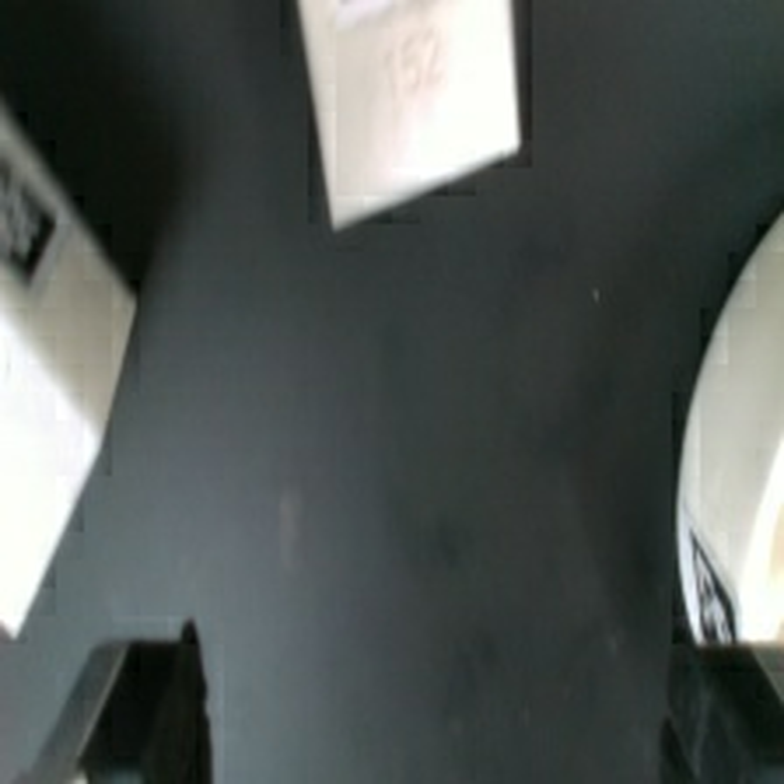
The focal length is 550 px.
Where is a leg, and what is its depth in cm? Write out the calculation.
Pixel: (414, 99)
Edges: (318, 115), (520, 98)
Size in the image = √((520 − 318)² + (115 − 98)²) = 203 px
Real size ≈ 3.7 cm
Depth = focal length × real size ÷ size in the image = 550 × 3.7 ÷ 203 = 10.0 cm
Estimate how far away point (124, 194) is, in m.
0.136
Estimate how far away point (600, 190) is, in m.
0.137
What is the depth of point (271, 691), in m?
0.164
